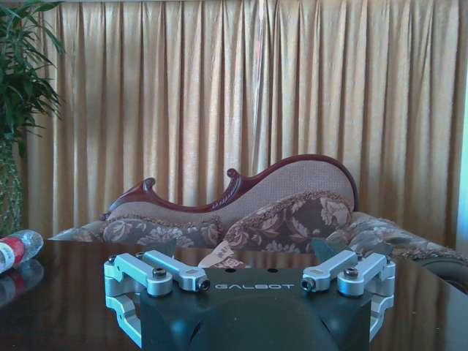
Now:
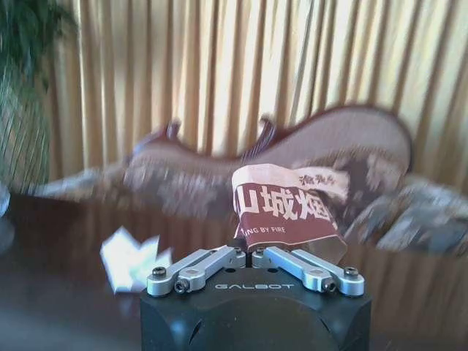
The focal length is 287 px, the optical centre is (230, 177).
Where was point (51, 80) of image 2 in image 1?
[25, 145]
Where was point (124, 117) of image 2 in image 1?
[97, 178]
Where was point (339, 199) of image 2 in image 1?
[301, 236]
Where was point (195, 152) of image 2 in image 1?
[170, 204]
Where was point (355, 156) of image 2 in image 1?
[310, 198]
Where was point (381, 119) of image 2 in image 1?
[328, 165]
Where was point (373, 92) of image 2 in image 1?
[319, 144]
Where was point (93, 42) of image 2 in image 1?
[67, 111]
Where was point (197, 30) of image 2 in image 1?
[166, 99]
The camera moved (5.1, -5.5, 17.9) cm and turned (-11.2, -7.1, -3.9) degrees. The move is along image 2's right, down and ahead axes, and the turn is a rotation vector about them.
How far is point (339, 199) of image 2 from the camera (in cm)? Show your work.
In image 1: (301, 236)
Lens distortion: small
Corrected for the turn = (301, 236) rotated by (11.2, 7.1, 3.9) degrees = (336, 186)
Parallax in y = 186 - 199 = -13 px
Pixels from centre = 186 - 177 = 9 px
Depth = (focal length * move down - pixels from centre * move ahead) / parallax = (287 * (-5.5) - 9 * 17.9) / (-13) = (-1578.5 - 161.1) / (-13) = -1739.6 / (-13) = 133.8 cm
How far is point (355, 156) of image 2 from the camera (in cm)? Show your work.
In image 1: (310, 198)
Lens distortion: small
Corrected for the turn = (310, 198) rotated by (11.2, 7.1, 3.9) degrees = (351, 148)
Parallax in y = 148 - 156 = -8 px, too small to triangulate
Estimated depth ≈ 134.1 cm
